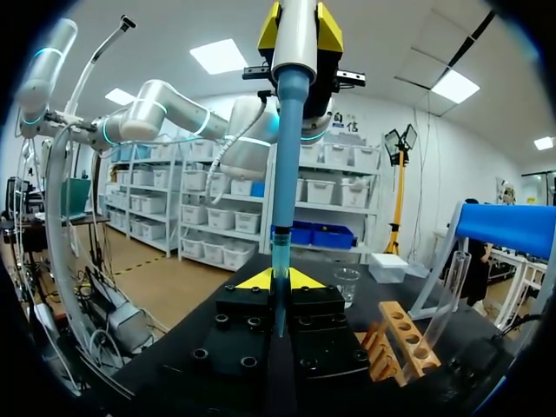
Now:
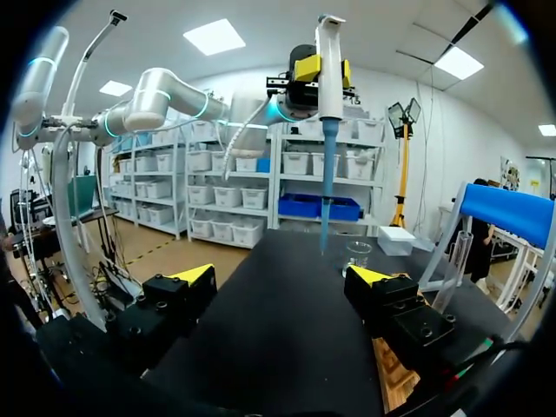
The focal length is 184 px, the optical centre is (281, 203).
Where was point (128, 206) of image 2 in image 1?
[121, 217]
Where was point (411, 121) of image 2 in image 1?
[407, 147]
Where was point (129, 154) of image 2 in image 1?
[127, 165]
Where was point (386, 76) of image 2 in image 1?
[383, 103]
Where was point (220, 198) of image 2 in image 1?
[212, 219]
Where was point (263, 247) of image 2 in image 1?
[248, 270]
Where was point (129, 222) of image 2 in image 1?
[121, 234]
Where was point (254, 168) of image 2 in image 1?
[249, 192]
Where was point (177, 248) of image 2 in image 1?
[166, 265]
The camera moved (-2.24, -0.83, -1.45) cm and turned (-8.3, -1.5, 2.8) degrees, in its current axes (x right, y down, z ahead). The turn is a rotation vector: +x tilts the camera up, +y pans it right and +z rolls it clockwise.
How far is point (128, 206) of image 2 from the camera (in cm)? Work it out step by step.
Match in image 1: (121, 217)
Lens distortion: too large to triangulate
Estimated depth ≈ 256.6 cm
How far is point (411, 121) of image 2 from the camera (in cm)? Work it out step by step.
Match in image 1: (407, 147)
Lens distortion: too large to triangulate
Estimated depth ≈ 139.1 cm
